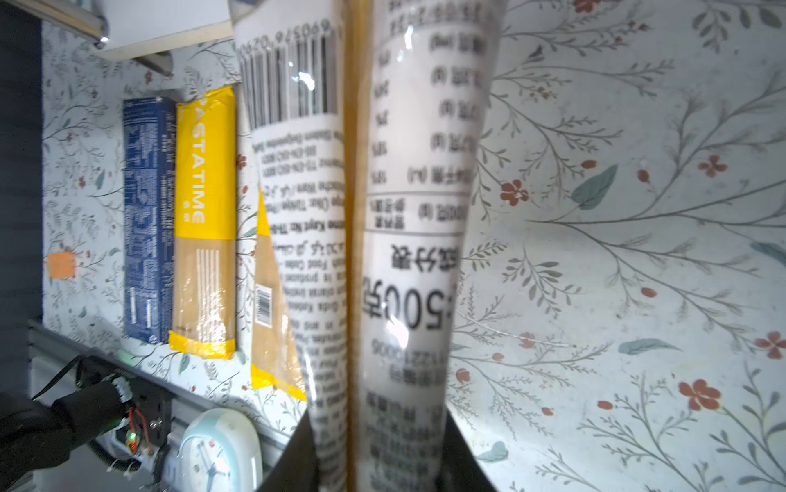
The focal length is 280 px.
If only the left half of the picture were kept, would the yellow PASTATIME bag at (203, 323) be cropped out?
No

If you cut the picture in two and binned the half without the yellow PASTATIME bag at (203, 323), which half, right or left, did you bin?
Right

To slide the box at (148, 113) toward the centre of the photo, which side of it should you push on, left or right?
Left

